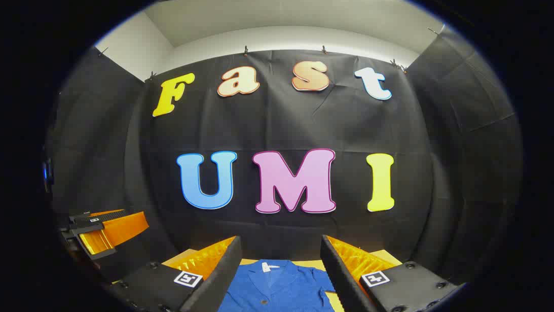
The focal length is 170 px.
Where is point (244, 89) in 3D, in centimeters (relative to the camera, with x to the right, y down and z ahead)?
(-17.2, -39.9, 77.5)

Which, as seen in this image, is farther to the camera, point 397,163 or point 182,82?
point 182,82

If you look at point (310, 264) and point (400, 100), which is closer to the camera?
point (310, 264)

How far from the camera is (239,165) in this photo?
69.6cm

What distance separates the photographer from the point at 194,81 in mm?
785

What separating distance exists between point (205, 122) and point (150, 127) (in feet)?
1.30

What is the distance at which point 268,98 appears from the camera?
2.453ft

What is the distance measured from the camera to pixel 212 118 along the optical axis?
0.75 m

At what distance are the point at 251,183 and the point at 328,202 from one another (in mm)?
337

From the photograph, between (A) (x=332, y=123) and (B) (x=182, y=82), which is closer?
(A) (x=332, y=123)

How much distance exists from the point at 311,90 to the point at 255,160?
479 millimetres

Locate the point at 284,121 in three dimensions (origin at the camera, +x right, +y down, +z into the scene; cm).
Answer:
(3.1, -17.6, 71.5)

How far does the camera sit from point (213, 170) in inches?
27.60

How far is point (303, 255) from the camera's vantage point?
0.62m

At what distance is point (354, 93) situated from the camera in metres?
0.72

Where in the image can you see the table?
[386,258]

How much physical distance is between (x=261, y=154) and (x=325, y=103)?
1.351ft

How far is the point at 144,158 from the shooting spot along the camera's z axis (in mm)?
704
